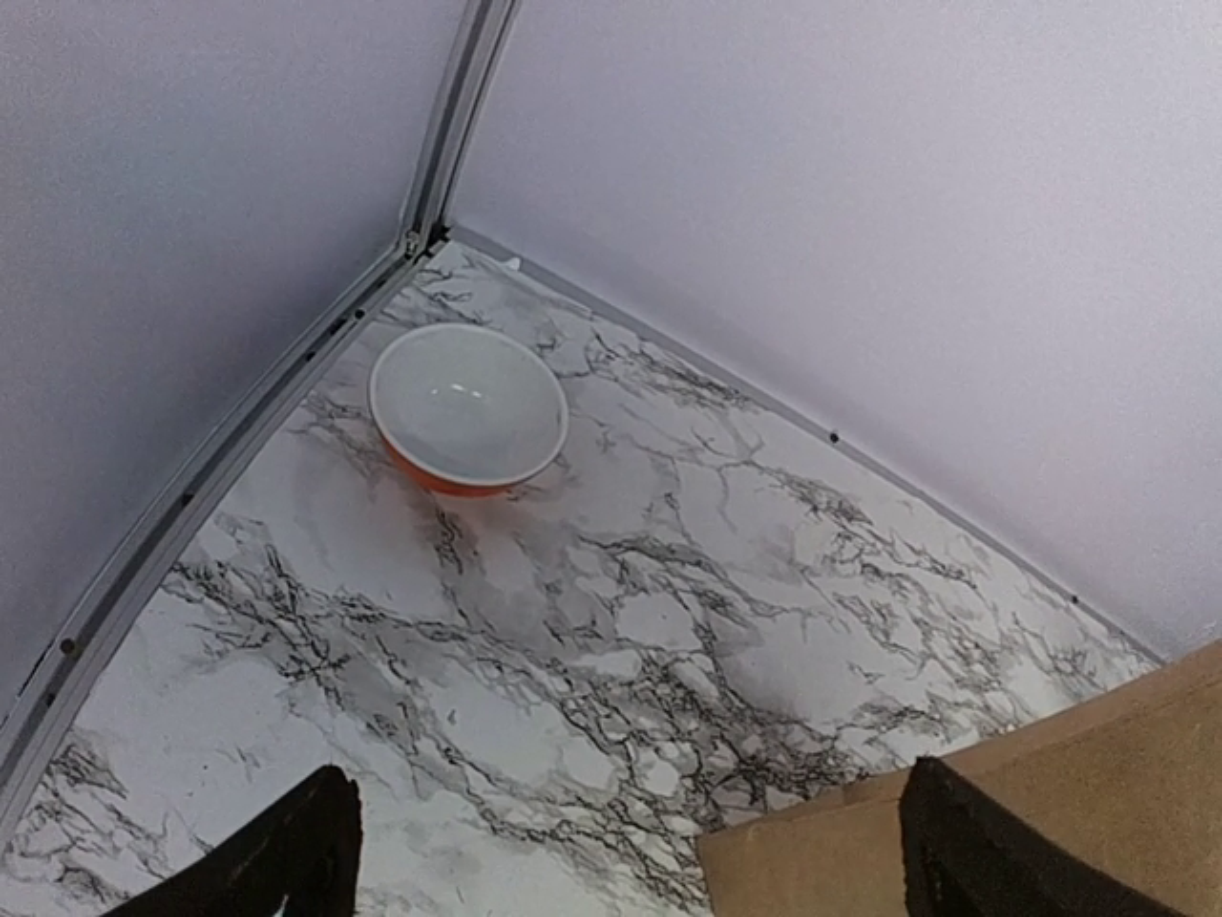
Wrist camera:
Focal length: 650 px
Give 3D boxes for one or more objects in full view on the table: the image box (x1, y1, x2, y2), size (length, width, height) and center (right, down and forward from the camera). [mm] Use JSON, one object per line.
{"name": "white and orange bowl", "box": [369, 323, 569, 497], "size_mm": [117, 109, 56], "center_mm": [-89, -19, 384]}

